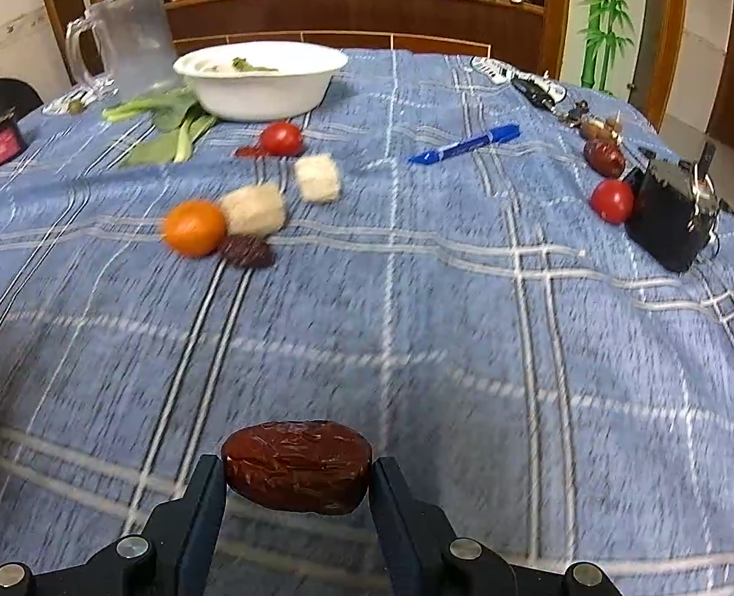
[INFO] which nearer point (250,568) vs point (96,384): Point (250,568).
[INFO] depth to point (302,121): 34 cm.
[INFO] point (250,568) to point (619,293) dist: 22 cm.
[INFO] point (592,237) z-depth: 24 cm.
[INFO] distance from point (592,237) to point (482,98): 23 cm.
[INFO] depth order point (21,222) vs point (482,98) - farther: Point (482,98).
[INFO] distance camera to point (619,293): 21 cm.
